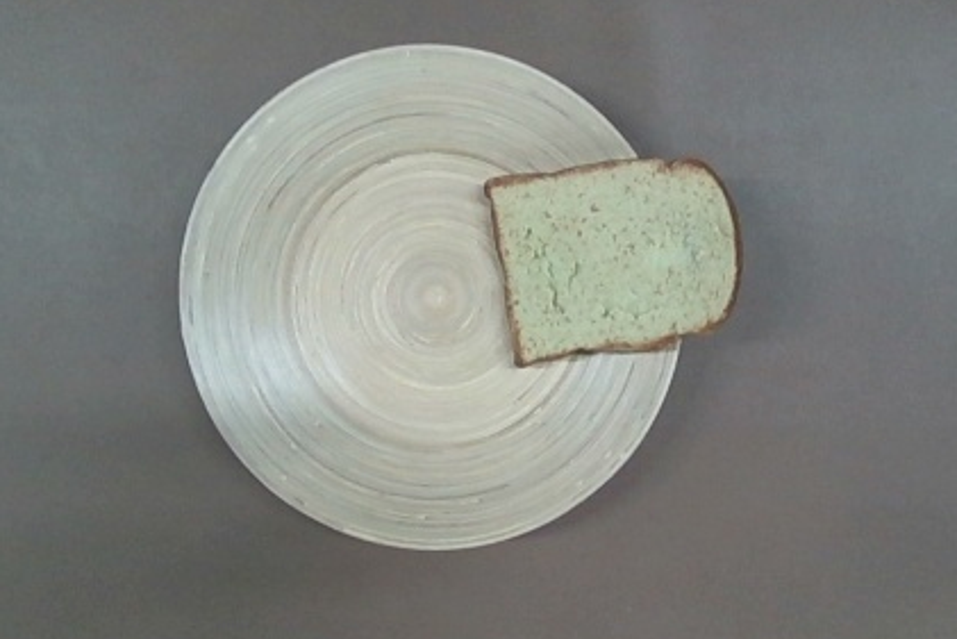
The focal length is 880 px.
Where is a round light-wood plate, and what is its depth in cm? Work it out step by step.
Pixel: (351, 324)
Edges: (364, 52), (474, 547)
Size in pixels = √((474 − 364)² + (547 − 52)²) = 507 px
Real size ≈ 30.7 cm
Depth = focal length × real size / size in pixels = 880 × 30.7 / 507 = 53.3 cm
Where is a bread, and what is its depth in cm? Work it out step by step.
Pixel: (614, 258)
Edges: (504, 275), (740, 240)
Size in pixels = √((740 − 504)² + (275 − 240)²) = 239 px
Real size ≈ 14.2 cm
Depth = focal length × real size / size in pixels = 880 × 14.2 / 239 = 52.3 cm
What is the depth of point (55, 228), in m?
0.56
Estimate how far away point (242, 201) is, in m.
0.53
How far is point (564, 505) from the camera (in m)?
0.54
